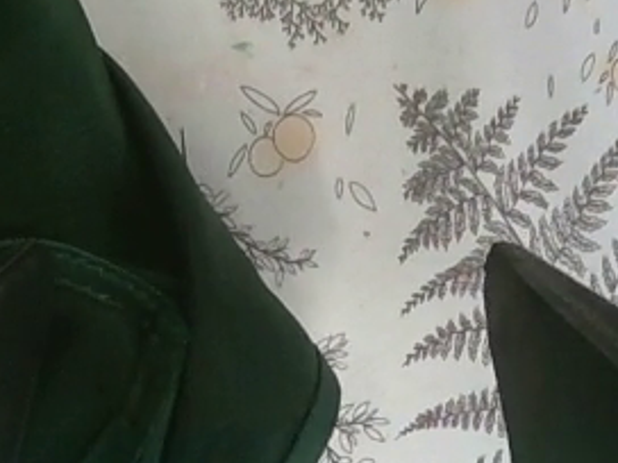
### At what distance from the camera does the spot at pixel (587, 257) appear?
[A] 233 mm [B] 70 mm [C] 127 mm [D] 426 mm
[A] 233 mm

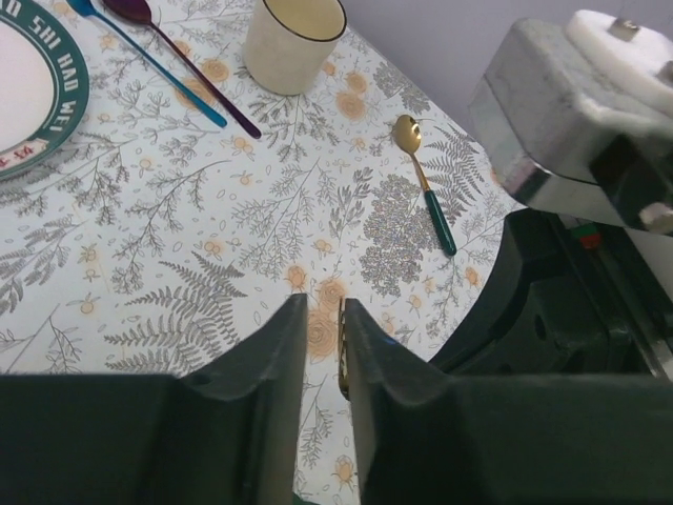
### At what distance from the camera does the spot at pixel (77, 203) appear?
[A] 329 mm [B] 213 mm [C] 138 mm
[A] 329 mm

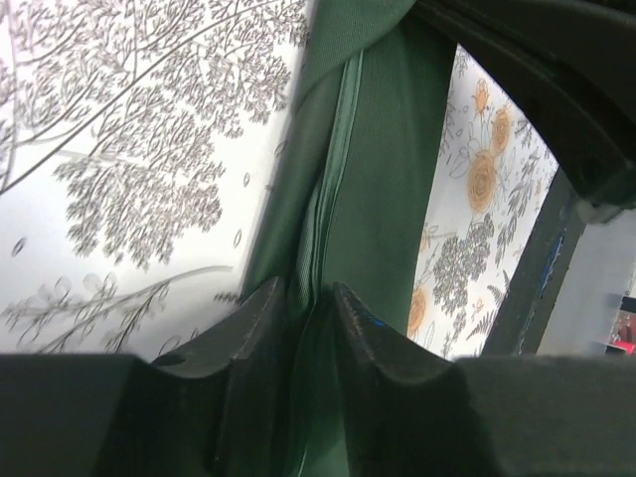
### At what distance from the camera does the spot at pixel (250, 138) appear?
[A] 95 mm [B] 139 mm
[B] 139 mm

